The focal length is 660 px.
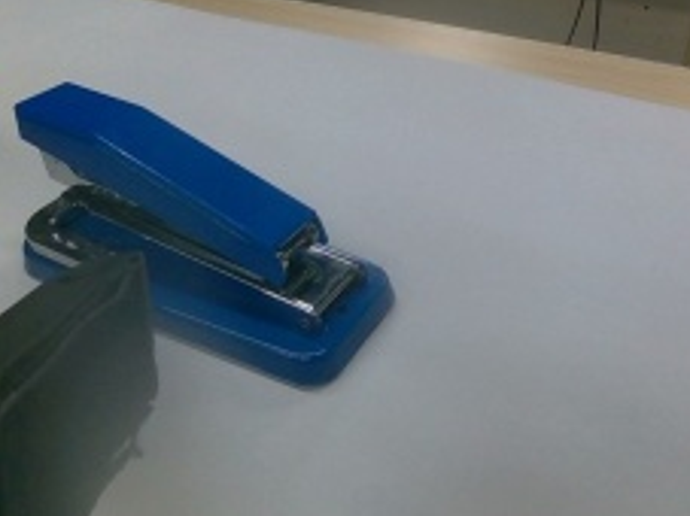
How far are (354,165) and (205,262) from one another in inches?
3.98

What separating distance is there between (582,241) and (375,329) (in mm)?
86

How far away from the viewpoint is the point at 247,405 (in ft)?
0.635

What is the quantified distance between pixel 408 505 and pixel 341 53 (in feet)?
0.930

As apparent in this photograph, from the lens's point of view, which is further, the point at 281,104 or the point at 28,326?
the point at 281,104

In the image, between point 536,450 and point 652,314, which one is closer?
point 536,450

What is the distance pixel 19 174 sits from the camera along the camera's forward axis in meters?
0.303

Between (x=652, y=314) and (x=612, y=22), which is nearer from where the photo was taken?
(x=652, y=314)

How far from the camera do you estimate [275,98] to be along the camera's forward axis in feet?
1.131

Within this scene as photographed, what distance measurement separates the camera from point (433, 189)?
0.884 ft

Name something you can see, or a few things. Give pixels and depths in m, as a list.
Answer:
- stapler [196, 226]: 0.202 m

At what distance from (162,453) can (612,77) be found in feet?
1.101

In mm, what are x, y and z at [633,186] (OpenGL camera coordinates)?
(118, 29, -259)

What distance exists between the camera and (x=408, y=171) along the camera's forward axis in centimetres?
28.2

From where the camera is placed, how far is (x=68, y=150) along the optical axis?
0.218 meters

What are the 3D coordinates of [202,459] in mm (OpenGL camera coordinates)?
(-37, -54, -181)

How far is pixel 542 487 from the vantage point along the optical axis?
0.165 metres

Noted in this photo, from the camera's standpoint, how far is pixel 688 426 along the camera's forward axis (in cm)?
17.3
